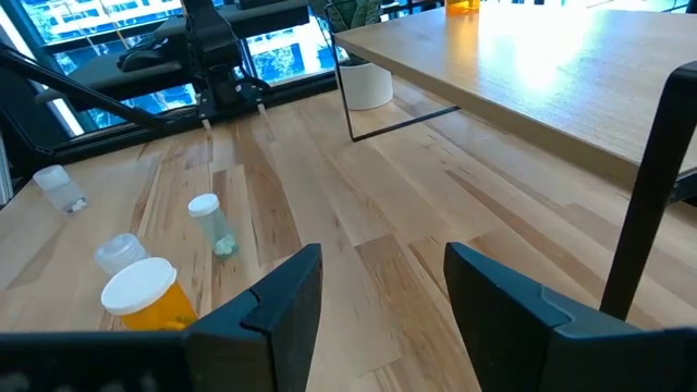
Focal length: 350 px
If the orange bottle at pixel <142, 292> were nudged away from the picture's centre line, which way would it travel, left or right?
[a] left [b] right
a

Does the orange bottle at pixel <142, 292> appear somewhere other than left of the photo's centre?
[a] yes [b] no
b

